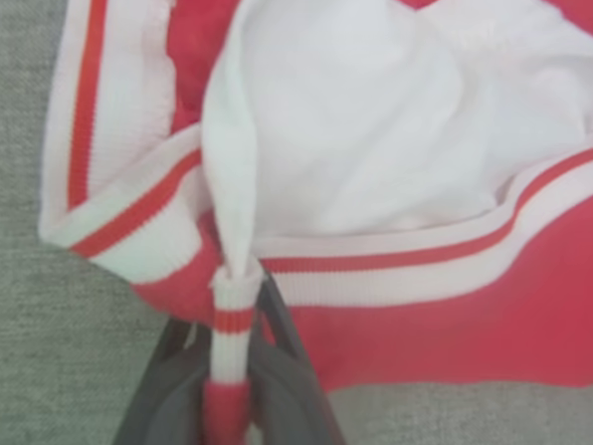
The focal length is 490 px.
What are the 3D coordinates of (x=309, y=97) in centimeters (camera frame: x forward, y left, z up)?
(9.8, -0.2, 2.5)

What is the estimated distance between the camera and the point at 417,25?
112 millimetres

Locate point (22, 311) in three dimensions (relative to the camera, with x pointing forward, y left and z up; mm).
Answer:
(102, 61, -19)

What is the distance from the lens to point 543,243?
133 mm

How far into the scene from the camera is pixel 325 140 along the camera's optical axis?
0.098 metres

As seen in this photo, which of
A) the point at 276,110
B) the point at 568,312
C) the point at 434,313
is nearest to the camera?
the point at 276,110

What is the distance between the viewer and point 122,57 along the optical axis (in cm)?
10.3

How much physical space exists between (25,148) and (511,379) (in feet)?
0.477

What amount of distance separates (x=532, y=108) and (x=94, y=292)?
0.114 meters

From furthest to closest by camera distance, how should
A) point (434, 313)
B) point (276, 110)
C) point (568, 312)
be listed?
point (568, 312)
point (434, 313)
point (276, 110)

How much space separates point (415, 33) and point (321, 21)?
23 millimetres

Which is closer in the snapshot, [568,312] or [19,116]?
[19,116]

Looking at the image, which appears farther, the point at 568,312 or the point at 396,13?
the point at 568,312

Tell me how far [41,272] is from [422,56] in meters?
0.096

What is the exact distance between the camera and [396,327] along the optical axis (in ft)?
0.381

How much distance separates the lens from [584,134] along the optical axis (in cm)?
13.5

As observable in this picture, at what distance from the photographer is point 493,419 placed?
0.147 meters

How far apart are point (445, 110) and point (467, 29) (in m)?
0.028

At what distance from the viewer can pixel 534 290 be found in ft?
0.447

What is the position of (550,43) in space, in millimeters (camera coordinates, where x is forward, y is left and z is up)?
(129, -64, 45)

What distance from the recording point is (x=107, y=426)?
0.107 metres

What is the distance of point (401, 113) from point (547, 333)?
0.081 metres
